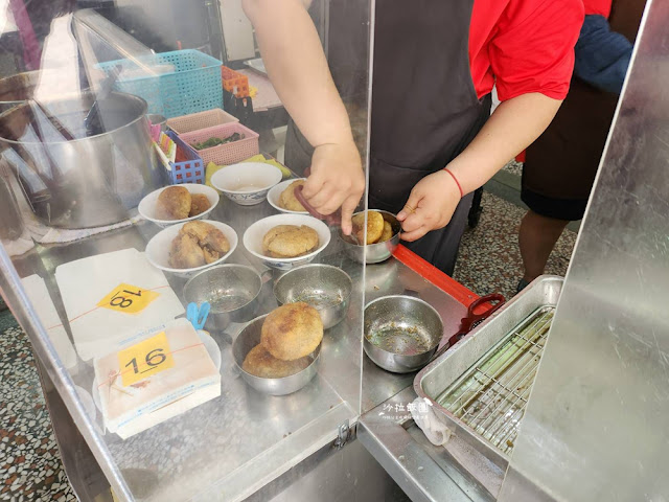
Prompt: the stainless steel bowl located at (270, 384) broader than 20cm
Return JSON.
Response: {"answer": false}

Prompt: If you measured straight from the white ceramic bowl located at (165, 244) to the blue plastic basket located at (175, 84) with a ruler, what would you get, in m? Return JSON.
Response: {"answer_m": 0.400}

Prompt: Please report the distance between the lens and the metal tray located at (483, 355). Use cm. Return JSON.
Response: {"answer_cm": 86.3}

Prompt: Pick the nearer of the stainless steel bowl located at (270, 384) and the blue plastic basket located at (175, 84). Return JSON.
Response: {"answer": "stainless steel bowl"}

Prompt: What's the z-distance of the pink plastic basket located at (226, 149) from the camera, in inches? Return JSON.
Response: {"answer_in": 46.0}

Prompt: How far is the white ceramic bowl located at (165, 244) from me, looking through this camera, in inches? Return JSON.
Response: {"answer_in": 37.0}

